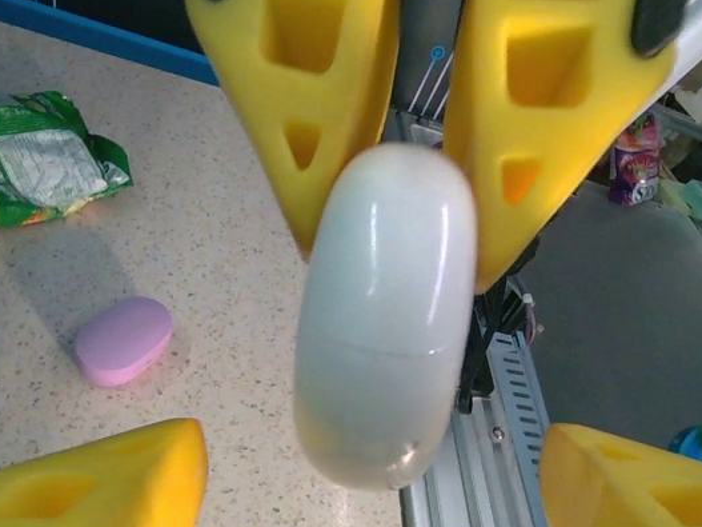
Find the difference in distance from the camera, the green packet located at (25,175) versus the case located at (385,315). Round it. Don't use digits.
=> thirty-one centimetres
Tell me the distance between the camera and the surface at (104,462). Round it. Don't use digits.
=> seven centimetres
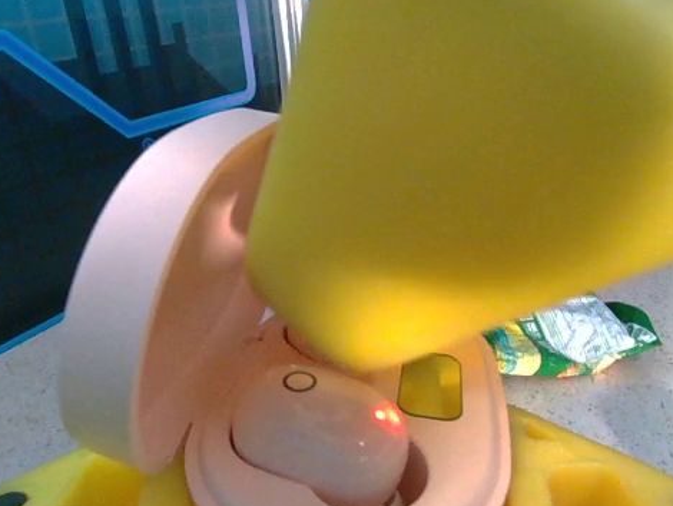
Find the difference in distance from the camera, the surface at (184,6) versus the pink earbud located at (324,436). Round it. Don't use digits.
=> fifty-eight centimetres
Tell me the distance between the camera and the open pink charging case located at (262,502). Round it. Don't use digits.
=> six centimetres
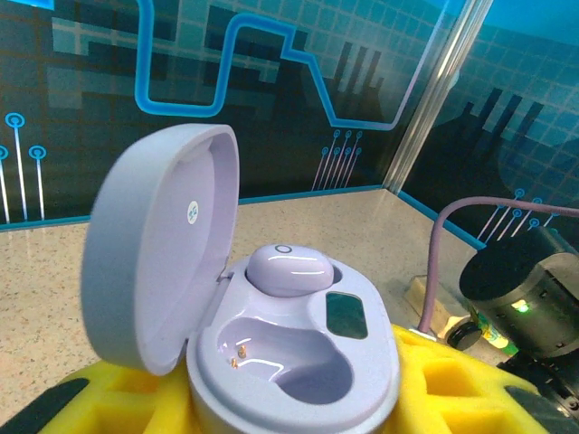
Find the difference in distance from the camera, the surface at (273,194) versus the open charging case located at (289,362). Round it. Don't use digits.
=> sixty-six centimetres
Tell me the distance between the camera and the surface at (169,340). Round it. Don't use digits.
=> six centimetres
